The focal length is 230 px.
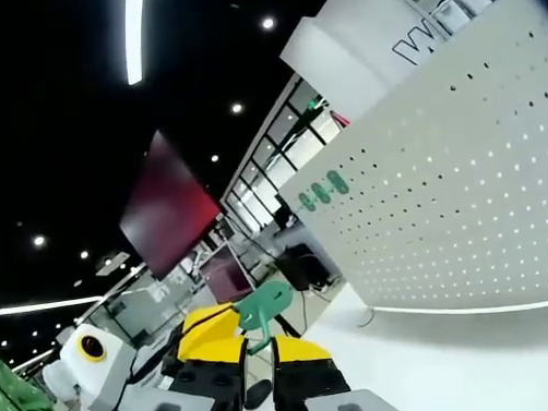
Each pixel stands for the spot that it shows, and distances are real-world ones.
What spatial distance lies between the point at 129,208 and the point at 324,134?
11.706ft

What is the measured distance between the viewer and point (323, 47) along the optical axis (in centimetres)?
213.0

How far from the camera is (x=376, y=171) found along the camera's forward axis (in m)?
0.29

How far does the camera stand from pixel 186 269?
5.53 metres

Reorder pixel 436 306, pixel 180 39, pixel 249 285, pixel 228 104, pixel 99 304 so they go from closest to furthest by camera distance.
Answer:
pixel 436 306 < pixel 249 285 < pixel 180 39 < pixel 228 104 < pixel 99 304

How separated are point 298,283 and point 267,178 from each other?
10.234 feet

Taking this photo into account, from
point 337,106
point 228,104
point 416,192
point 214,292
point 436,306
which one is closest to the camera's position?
point 416,192

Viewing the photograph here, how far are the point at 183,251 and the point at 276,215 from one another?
2363mm

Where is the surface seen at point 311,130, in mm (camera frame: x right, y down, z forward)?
(682, -1359, 3965)

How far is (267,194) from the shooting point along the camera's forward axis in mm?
5617

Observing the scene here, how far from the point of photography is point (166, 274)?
0.89 metres

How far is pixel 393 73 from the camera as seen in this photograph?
6.542 feet

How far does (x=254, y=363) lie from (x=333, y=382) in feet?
8.06

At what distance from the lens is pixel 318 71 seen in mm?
2389

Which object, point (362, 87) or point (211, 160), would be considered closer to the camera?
point (362, 87)

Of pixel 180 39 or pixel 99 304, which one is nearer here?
pixel 180 39

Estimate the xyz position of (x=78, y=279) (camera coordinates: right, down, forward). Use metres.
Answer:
(-4.356, 1.532, 3.556)

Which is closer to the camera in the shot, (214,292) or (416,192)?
(416,192)

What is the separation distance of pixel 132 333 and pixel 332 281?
18.280 ft

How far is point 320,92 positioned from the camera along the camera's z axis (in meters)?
2.56

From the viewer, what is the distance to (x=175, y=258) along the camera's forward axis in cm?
81.7

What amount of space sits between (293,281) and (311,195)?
8.581ft

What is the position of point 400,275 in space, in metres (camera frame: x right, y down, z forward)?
(0.233, 0.121, 0.363)
